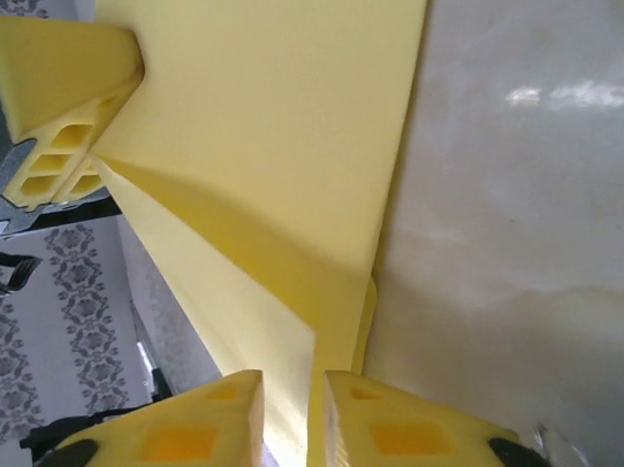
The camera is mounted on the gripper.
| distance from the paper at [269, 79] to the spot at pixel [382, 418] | 85 millimeters. |
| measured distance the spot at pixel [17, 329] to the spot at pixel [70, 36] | 699 millimeters. |
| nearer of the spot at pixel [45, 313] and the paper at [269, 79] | The paper at [269, 79]. |
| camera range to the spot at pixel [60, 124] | 118 millimeters. |
